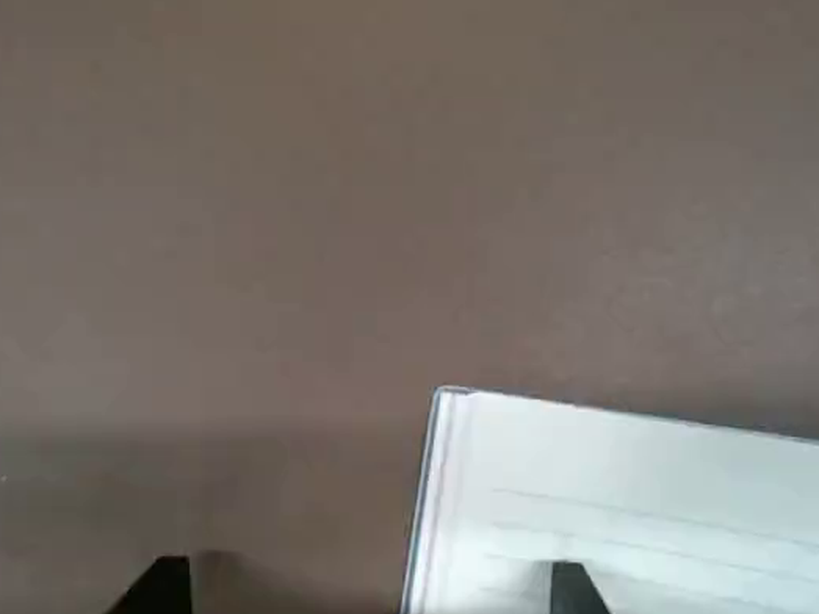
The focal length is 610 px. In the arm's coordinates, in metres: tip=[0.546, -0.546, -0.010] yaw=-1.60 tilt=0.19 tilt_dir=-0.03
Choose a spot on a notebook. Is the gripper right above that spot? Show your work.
Notebook: at (749, 548)
Spot straight below the gripper: (373, 567)
Gap right in the picture ≈ 0.088 m
Gap up in the picture ≈ 0.008 m
Picture right, in the arm's axes = (cos(yaw), sin(yaw)) = (cos(-1.60), sin(-1.60)) = (-0.029, -1.000)
Picture up, in the arm's axes = (-sin(yaw), cos(yaw)) = (1.000, -0.029)
Move = gap right × picture right + gap up × picture up = 0.088 × (-0.029, -1.000) + 0.008 × (1.000, -0.029) = (0.005, -0.088) m
Target = tip + move = (0.546, -0.546) + (0.005, -0.088) = (0.551, -0.634) m
Length of the move = √(0.005² + (-0.088)²) = 0.088 m
Lined up (within 0.02 m)? 0.088 ≥ 0.02, so no
